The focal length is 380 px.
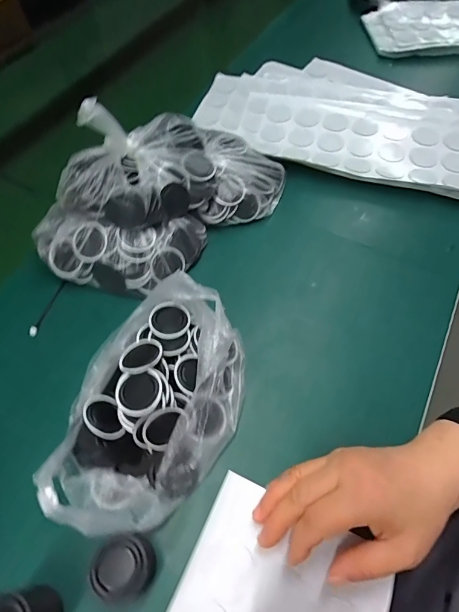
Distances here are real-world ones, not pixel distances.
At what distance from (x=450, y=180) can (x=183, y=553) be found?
1.656 feet

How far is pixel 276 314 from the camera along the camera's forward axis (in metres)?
0.417

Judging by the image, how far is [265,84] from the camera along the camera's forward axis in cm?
60.4

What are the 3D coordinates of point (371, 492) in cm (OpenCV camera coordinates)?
(9.5, 12.4, 25.6)

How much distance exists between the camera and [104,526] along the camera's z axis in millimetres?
259

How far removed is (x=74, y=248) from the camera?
1.303 ft

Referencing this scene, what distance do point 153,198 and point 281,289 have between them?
0.557 ft

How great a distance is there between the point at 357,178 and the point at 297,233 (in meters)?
0.111

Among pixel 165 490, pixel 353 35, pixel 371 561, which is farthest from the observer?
pixel 353 35

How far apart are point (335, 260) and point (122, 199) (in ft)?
0.801

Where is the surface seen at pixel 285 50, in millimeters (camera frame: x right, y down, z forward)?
(140, -642, 964)

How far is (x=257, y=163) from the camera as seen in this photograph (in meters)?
0.466

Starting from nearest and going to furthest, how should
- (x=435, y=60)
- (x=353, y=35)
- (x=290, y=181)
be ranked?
(x=290, y=181)
(x=435, y=60)
(x=353, y=35)

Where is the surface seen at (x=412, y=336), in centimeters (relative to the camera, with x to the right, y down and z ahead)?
(20.1, 3.3, 42.2)

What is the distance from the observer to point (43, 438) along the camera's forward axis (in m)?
0.414

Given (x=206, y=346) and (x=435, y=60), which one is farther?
(x=435, y=60)

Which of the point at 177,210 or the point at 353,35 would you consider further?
the point at 353,35

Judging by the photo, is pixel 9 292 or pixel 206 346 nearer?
pixel 206 346

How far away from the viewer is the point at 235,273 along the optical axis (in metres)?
0.438

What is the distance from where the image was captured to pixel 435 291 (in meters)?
0.431

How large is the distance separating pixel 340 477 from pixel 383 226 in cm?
31.1

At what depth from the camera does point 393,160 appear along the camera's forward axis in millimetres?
508

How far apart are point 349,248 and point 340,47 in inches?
24.50
